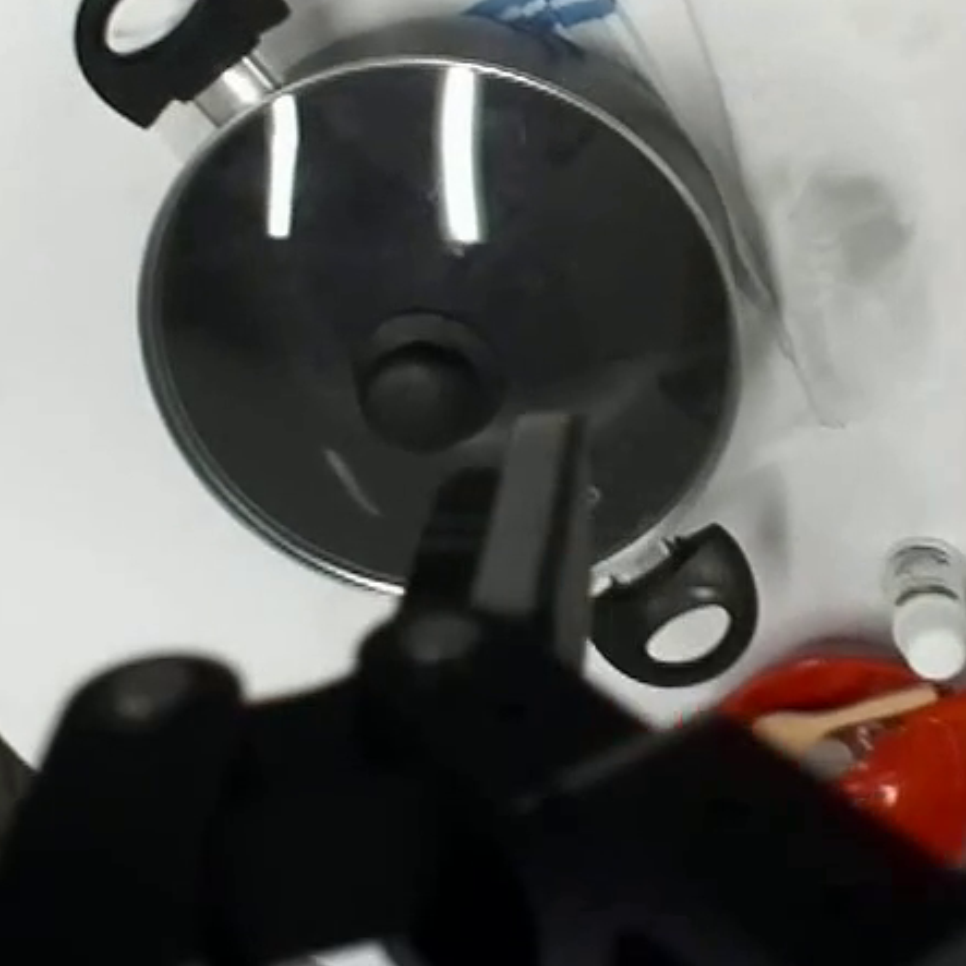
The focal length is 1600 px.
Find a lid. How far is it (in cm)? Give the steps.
Pixel: (430, 262)
Endpoints: (148, 362), (720, 268)
Size in pixels = √((720 - 148)² + (362 - 268)²) = 580 px
True size ≈ 24.7 cm
Depth = focal length × true size / size in pixels = 1600 × 24.7 / 580 = 68.1 cm
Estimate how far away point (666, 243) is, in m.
0.625
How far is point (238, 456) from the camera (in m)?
0.685
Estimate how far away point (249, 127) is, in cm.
61.8
